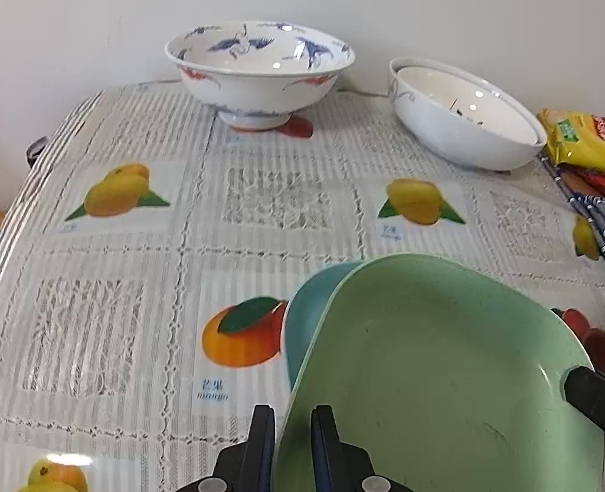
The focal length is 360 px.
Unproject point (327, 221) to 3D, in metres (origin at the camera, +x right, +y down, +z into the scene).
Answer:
(0.019, -0.018, 0.272)

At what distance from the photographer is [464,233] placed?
0.965 ft

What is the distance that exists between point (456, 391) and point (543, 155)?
0.471 m

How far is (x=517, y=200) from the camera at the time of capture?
0.347 metres

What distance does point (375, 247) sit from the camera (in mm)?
264

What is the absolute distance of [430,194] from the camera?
1.017ft

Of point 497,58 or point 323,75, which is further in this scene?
point 497,58

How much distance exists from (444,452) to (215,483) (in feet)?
0.332

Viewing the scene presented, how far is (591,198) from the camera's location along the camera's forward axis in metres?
0.351

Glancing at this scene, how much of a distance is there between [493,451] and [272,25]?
44.8 cm

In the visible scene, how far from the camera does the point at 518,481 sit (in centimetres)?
11.6

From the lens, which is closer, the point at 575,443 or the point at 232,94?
the point at 575,443

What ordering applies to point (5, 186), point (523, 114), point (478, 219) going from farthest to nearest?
point (5, 186)
point (523, 114)
point (478, 219)

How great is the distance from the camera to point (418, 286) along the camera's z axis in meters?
0.152

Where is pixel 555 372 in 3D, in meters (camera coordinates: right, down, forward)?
(0.127, 0.055, 0.140)

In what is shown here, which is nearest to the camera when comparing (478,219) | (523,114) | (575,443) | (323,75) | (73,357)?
(575,443)

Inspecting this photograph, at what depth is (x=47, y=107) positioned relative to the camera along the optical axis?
0.405 meters

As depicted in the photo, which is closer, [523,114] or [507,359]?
[507,359]

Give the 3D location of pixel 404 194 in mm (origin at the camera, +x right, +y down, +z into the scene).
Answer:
(87, -46, 303)

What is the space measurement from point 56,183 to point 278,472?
31.1 centimetres

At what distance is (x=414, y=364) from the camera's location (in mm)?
143

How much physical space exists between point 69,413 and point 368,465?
0.558 ft

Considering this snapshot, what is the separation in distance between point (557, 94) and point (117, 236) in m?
0.649
